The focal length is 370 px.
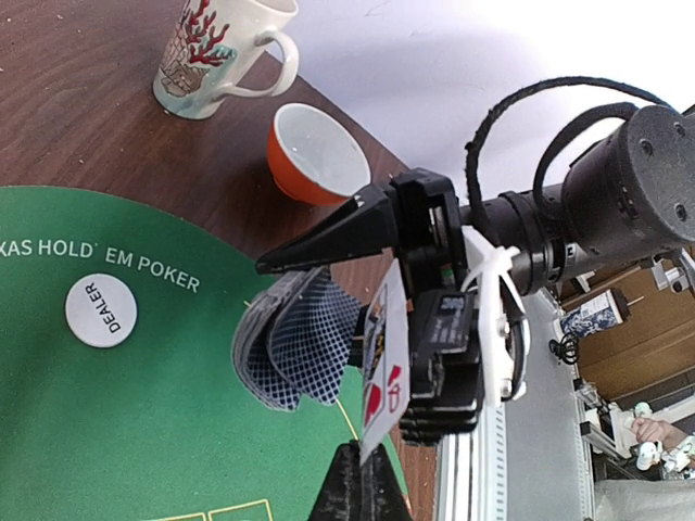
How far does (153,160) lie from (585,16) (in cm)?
61.9

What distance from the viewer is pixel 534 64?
0.473m

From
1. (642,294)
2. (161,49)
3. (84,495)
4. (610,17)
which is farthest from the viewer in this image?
(642,294)

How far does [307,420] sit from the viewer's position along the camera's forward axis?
25.6 cm

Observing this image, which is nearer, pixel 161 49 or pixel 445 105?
pixel 161 49

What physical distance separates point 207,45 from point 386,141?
1.353 ft

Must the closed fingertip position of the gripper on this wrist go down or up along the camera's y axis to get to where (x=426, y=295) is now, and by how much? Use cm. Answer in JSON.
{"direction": "up", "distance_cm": 4.4}

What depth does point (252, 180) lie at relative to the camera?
33.2 centimetres

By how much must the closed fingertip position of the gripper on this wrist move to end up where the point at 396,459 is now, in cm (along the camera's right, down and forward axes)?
(3.4, 11.7, 20.4)

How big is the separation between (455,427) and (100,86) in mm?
369

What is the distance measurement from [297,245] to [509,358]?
110 millimetres

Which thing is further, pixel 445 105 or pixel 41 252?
pixel 445 105

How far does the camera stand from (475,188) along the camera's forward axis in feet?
0.594

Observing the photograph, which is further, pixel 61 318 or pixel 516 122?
pixel 516 122

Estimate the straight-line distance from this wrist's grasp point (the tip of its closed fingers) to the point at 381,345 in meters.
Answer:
0.034

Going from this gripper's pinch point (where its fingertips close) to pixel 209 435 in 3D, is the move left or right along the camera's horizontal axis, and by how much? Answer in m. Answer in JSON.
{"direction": "left", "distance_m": 0.095}

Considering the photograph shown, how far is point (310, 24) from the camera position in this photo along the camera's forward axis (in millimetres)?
472

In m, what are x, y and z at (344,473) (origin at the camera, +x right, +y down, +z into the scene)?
(-0.003, 0.045, 0.074)

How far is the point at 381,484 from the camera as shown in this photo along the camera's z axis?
69 millimetres

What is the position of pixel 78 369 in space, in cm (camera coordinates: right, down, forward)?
(-16.1, 5.6, 16.3)

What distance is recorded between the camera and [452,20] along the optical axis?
1.462 ft

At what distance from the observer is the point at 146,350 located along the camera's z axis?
19.8 centimetres

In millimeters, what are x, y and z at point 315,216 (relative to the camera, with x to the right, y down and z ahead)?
(-44, -57, 372)

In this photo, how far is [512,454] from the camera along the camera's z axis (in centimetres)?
42.3

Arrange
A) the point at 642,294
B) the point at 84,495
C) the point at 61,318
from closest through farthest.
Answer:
the point at 84,495 < the point at 61,318 < the point at 642,294

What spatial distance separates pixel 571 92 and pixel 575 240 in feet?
1.690

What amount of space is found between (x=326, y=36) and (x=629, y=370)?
278.5 cm
